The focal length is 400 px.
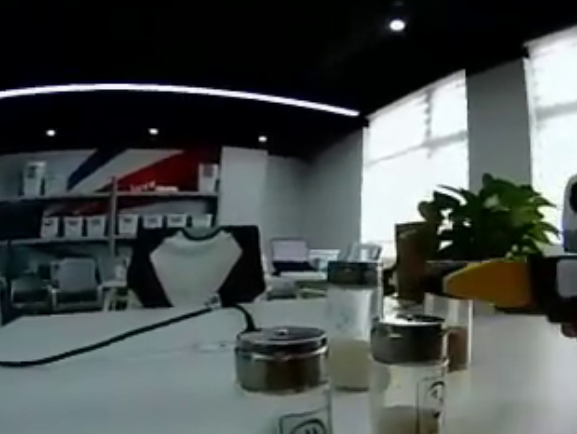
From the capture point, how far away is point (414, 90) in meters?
3.817

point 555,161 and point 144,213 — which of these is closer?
point 555,161

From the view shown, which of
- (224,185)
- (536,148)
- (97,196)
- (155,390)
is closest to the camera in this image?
(155,390)

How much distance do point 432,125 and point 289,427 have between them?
383.1 cm

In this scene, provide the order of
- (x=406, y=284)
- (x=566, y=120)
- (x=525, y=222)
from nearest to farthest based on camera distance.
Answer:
(x=525, y=222) < (x=406, y=284) < (x=566, y=120)

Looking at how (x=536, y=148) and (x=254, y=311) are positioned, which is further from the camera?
(x=536, y=148)

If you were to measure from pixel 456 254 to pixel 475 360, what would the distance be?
596mm

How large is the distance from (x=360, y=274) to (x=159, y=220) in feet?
16.464

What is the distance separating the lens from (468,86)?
3109 mm

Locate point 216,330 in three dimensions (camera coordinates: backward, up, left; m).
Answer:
(-0.700, -0.202, 0.139)

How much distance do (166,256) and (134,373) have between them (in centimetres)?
90.7

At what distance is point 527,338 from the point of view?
0.533 meters

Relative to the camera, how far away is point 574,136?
2136 mm

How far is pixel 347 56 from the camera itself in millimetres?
3770

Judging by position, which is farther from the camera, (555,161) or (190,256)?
(555,161)

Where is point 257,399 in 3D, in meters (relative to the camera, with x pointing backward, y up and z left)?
(-0.157, -0.077, 0.016)

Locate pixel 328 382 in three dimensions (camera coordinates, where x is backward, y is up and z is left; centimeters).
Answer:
(-17.0, -7.6, -1.7)

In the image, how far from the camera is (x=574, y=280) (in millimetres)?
172

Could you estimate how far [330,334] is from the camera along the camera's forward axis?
360 mm

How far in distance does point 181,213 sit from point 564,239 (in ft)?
17.091

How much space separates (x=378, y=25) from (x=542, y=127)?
5.481 ft

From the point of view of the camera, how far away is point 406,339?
193 millimetres

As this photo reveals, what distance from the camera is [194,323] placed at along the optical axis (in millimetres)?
800
